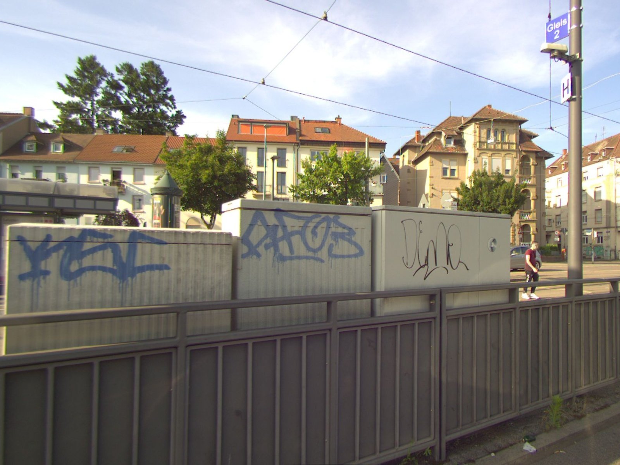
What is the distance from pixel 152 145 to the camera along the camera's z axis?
148 feet

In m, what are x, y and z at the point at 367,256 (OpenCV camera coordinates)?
(0.32, 0.13, 2.12)

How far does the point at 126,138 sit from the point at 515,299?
154 ft

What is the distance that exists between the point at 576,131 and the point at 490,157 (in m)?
44.8

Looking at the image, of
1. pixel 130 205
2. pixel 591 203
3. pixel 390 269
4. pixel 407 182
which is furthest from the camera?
pixel 591 203

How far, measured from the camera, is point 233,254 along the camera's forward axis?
65.7 inches

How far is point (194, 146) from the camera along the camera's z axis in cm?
3313

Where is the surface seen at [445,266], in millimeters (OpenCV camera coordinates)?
(844, 204, 2314)

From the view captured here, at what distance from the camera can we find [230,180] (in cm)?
3537

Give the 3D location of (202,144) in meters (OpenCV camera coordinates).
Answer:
(-9.09, -7.15, 33.15)

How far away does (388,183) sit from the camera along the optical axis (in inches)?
2759

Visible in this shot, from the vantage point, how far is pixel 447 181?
44.9 metres

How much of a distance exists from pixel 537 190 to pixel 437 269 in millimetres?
51250

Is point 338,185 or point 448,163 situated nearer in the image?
point 338,185

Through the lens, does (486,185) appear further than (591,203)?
No

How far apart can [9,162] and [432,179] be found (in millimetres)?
46492

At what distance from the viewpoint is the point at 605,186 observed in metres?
53.9

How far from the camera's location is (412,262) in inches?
86.4

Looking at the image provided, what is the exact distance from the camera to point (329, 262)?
1.98 meters

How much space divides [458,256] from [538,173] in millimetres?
51442

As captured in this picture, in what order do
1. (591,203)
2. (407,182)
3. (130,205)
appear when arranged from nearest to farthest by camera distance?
(130,205) < (407,182) < (591,203)

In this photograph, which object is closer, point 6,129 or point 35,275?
point 35,275

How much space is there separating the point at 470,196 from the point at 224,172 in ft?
73.3
